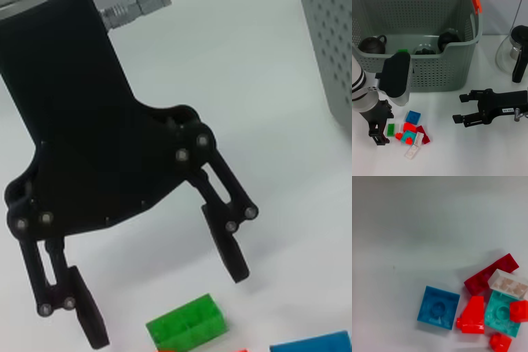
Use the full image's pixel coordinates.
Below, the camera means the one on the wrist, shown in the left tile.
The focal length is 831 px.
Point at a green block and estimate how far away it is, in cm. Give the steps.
Location: (186, 325)
Edges: (154, 344), (220, 310)
Apparent span = √((220 - 154)² + (344 - 310)²) = 74 px
True span ≈ 3.1 cm
Distance from the camera = focal length × true span / apparent span = 831 × 3.1 / 74 = 34.8 cm
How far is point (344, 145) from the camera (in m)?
0.446
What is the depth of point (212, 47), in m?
0.590
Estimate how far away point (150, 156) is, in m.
0.329
